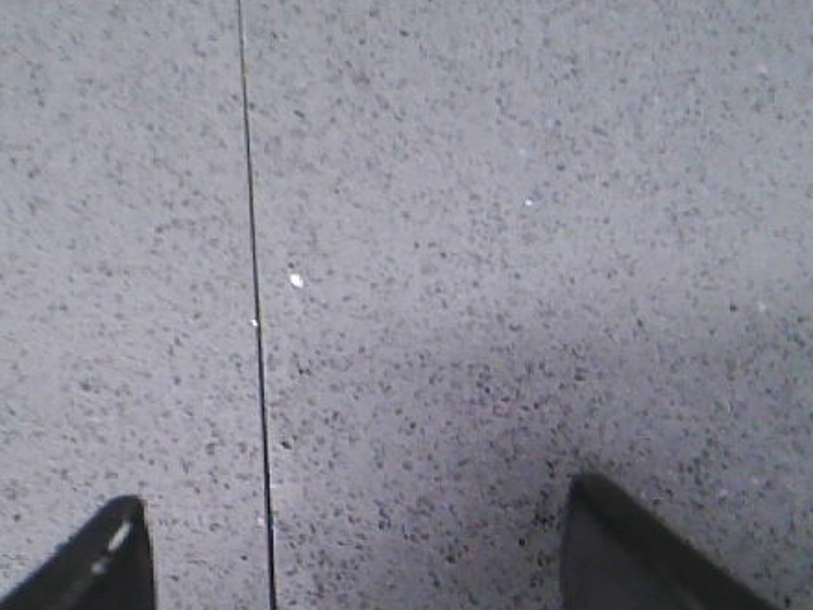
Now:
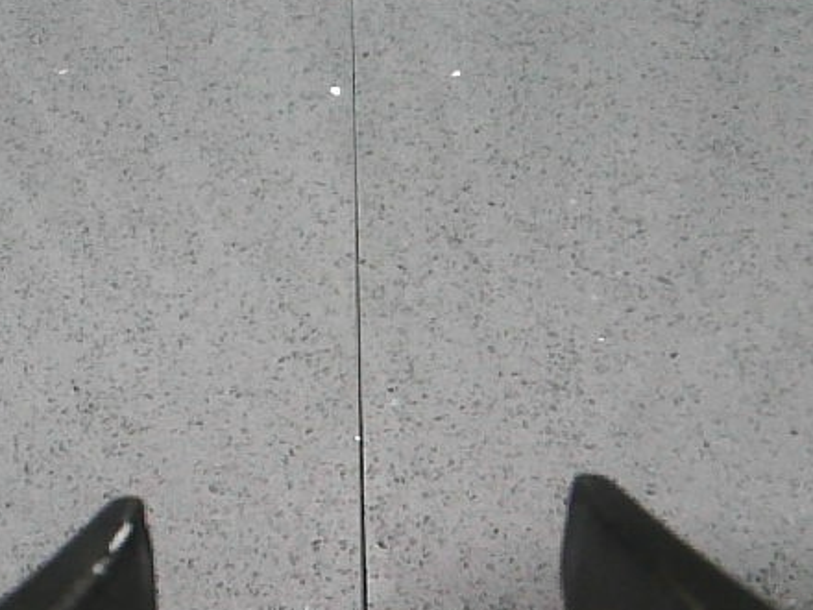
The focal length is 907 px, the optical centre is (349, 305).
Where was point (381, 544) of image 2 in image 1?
[285, 444]
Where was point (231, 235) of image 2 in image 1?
[87, 69]
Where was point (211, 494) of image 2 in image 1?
[84, 392]
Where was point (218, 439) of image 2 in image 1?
[88, 326]
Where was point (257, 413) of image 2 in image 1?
[134, 294]
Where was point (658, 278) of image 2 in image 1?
[593, 128]
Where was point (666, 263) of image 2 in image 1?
[602, 110]
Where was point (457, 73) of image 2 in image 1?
out of view
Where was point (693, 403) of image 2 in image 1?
[627, 277]
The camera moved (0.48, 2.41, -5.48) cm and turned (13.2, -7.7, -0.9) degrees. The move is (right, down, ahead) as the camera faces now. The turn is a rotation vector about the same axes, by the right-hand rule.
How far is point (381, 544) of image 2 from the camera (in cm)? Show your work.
In image 1: (285, 444)
Lens distortion: small
Corrected for the turn = (285, 444) rotated by (-13.2, 7.7, 0.9) degrees = (403, 670)
Disparity in y = 670 - 544 = 126 px
Pixels from centre = 670 - 305 = 365 px
Depth = (focal length * move down - pixels from centre * move ahead) / disparity = (907 * 2.41 - 365 * (-5.48)) / 126 = (2185.87 - (-2000.2)) / 126 = 4186.07 / 126 = 33.2 cm
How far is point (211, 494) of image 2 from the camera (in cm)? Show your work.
In image 1: (84, 392)
Lens distortion: small
Corrected for the turn = (84, 392) rotated by (-13.2, 7.7, 0.9) degrees = (200, 602)
Disparity in y = 602 - 494 = 108 px
Pixels from centre = 602 - 305 = 297 px
Depth = (focal length * move down - pixels from centre * move ahead) / disparity = (907 * 2.41 - 297 * (-5.48)) / 108 = (2185.87 - (-1627.56)) / 108 = 3813.43 / 108 = 35.3 cm
